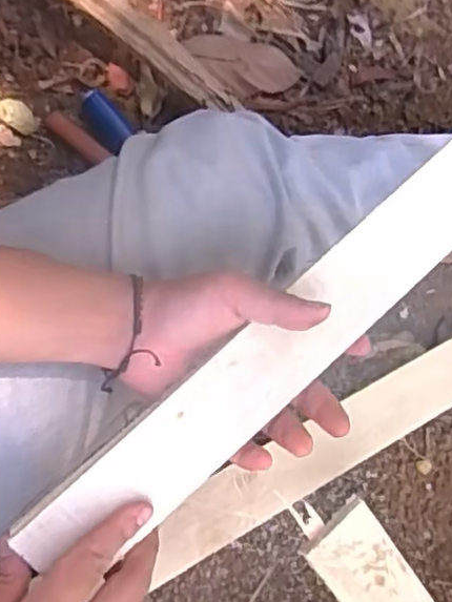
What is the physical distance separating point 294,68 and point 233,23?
7.4 centimetres

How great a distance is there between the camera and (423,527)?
0.571 metres

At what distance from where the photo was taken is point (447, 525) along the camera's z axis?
0.577 m

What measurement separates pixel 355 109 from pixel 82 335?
39.1 cm

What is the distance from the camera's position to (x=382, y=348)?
594 millimetres

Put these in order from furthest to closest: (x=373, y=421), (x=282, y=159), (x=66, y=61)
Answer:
(x=66, y=61), (x=373, y=421), (x=282, y=159)

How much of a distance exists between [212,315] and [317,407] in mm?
85

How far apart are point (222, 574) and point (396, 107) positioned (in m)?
0.453

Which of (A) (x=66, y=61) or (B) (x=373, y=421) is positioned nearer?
(B) (x=373, y=421)

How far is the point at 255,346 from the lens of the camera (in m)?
0.395

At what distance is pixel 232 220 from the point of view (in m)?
0.452

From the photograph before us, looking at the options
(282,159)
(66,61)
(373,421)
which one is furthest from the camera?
(66,61)

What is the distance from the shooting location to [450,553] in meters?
0.568

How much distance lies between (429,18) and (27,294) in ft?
1.787

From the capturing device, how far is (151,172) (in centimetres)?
44.0

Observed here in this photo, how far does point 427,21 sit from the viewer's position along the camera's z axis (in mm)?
710

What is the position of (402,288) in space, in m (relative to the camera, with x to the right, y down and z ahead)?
(0.108, -0.007, 0.415)

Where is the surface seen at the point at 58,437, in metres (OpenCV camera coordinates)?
(-0.101, 0.084, 0.417)

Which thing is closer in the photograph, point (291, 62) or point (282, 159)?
point (282, 159)

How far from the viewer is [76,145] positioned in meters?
0.608

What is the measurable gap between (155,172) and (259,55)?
27.9 centimetres

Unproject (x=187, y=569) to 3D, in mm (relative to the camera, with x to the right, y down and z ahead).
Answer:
(-29, 208, 519)
